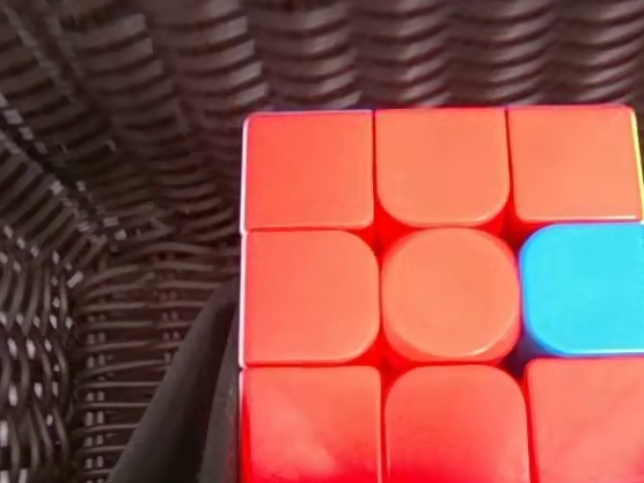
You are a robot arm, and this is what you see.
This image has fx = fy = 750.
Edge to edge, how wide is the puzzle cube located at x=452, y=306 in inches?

0.8 in wide.

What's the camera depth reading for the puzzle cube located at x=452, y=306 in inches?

Depth: 4.2 in.

